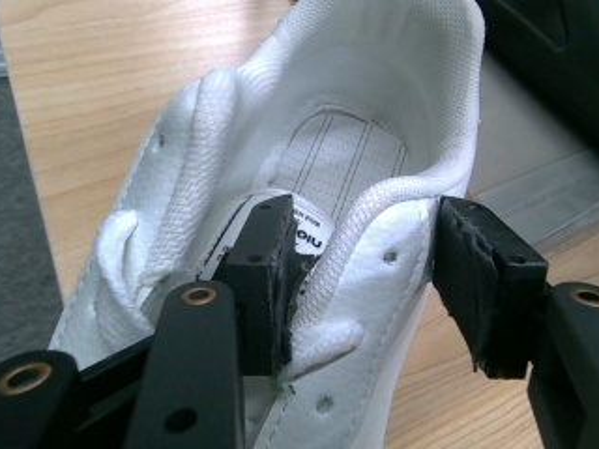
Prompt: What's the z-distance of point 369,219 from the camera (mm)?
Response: 90

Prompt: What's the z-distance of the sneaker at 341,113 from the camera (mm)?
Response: 163

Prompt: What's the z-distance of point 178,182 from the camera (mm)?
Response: 101

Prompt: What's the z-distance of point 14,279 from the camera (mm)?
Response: 796

